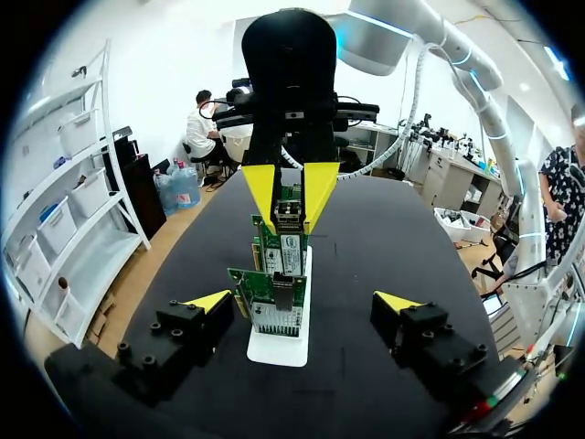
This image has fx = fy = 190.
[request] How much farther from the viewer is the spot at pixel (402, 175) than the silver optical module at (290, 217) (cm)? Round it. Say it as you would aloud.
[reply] two hundred eight centimetres
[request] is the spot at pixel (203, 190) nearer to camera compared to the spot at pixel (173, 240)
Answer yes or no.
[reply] no
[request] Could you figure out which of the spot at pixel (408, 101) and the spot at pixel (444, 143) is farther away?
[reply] the spot at pixel (408, 101)
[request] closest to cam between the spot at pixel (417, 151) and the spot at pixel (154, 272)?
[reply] the spot at pixel (154, 272)
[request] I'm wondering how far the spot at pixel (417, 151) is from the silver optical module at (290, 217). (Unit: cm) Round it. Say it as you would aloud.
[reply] two hundred sixty-eight centimetres
